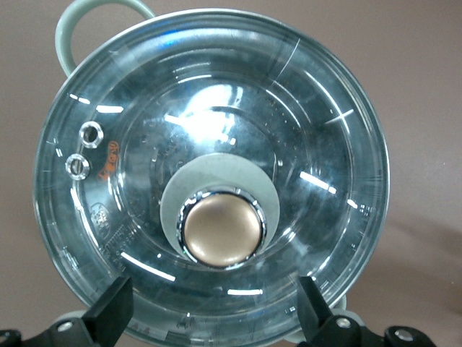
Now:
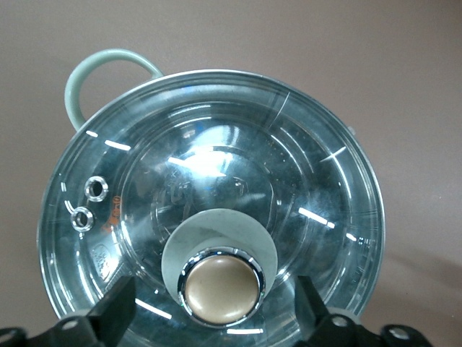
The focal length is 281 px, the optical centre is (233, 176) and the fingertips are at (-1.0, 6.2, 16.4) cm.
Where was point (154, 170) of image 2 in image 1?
[151, 129]
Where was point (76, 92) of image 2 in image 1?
[67, 35]
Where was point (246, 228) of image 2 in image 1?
[247, 173]
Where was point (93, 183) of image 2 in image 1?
[88, 129]
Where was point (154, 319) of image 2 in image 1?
[157, 281]
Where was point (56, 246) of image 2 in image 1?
[52, 199]
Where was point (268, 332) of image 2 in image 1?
[268, 293]
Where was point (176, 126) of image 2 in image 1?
[173, 83]
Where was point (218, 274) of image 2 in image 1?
[218, 215]
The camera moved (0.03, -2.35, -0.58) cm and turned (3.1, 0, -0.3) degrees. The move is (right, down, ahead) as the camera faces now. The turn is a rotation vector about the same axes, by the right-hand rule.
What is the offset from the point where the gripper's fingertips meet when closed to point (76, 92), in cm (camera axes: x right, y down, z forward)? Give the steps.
Match in image 1: (67, 35)
Lens distortion: small
Without the rotation = (67, 35) rotated by (-3.1, 0, 0.3) degrees = (72, 53)
Shift in y = 53 − 92 = -39 px
Pixels from centre = 53 − 176 = -123 px
Depth = (focal length × move down − pixels from centre × move ahead) ÷ shift = (281 × (-2.35) − (-123) × (-0.58)) ÷ (-39) = (-660.35 − 71.34) ÷ (-39) = -731.69 ÷ (-39) = 18.8 cm
Right of the camera ≈ -10.7 cm
Down from the camera ≈ -5.6 cm
From the fingertips = (right, down, depth) − fingertips = (-10.7, -5.6, 18.8) − (-1.0, 6.2, 16.4) = (-9.7, -11.8, 2.4) cm
Between the fingers? no
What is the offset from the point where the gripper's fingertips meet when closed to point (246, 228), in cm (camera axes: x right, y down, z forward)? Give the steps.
Match in image 1: (247, 173)
Lens distortion: small
Without the rotation = (247, 173) rotated by (-3.1, 0, 0.3) degrees = (247, 188)
Shift in y = 188 − 228 = -40 px
Pixels from centre = 188 − 176 = 12 px
Depth = (focal length × move down − pixels from centre × move ahead) ÷ shift = (281 × (-2.35) − 12 × (-0.58)) ÷ (-40) = (-660.35 − (-6.96)) ÷ (-40) = -653.39 ÷ (-40) = 16.3 cm
Right of the camera = (x − centre x) × depth ÷ focal length = (246 − 233) × 16.3 ÷ 281 = 0.8 cm
Down from the camera = (y − centre y) × depth ÷ focal length = (228 − 176) × 16.3 ÷ 281 = 3.0 cm
From the fingertips = (right, down, depth) − fingertips = (0.8, 3.0, 16.3) − (-1.0, 6.2, 16.4) = (1.8, -3.2, -0.1) cm
Between the fingers? no
